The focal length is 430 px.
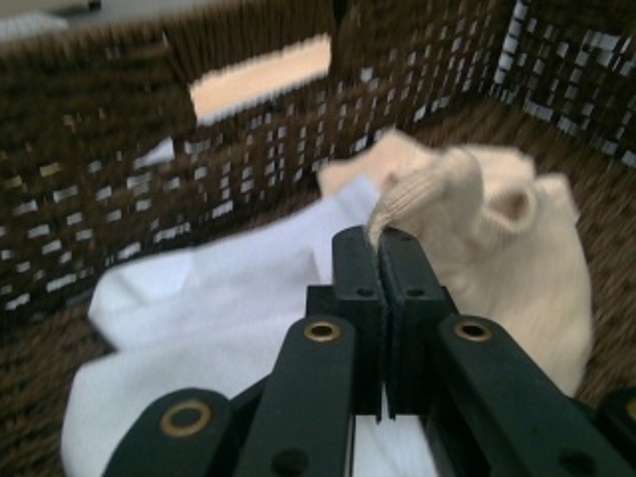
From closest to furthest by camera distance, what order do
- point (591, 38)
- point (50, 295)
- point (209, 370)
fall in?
point (209, 370)
point (50, 295)
point (591, 38)

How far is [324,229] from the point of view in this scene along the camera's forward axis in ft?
0.729

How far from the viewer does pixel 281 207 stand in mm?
244

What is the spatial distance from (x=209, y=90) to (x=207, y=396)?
16.2 centimetres

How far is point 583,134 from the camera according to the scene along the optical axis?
0.920 feet

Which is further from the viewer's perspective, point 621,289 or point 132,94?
point 621,289

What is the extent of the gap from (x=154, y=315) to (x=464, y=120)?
23.7cm

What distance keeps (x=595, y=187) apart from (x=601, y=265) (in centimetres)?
6.0

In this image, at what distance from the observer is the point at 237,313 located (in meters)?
0.171

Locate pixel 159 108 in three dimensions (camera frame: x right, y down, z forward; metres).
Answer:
(-0.065, -0.054, 0.179)

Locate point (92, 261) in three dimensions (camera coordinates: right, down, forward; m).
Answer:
(-0.107, 0.011, 0.205)

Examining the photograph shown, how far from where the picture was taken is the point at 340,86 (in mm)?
230

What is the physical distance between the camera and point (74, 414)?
150 mm

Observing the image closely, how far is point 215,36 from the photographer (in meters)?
0.175

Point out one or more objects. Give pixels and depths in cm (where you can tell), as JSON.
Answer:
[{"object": "white cloth", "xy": [203, 328], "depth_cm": 16.7}, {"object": "beige sock", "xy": [491, 239]}]

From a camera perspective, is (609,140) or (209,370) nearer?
(209,370)

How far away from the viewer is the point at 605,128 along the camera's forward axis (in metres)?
0.267

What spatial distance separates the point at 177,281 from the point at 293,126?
0.317 feet
